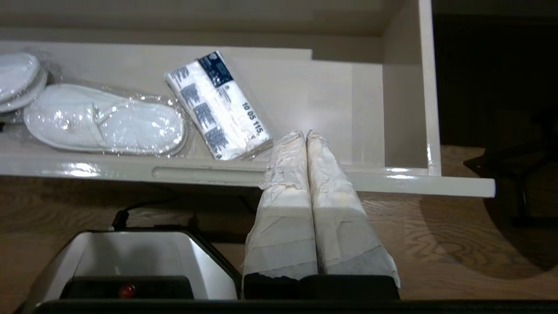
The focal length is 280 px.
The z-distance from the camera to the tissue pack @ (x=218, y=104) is 47.5 centimeters.
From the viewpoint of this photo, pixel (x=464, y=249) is 83.6 centimeters away.
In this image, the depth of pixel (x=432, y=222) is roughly 84.9 centimeters.
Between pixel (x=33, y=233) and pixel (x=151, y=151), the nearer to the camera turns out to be pixel (x=151, y=151).
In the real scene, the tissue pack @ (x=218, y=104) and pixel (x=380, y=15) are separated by 31.4 centimeters, point to point.
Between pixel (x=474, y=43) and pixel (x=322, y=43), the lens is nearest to pixel (x=322, y=43).
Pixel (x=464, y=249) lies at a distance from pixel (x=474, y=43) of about 69.5 centimeters.
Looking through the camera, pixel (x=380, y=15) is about 47.2 centimeters away.
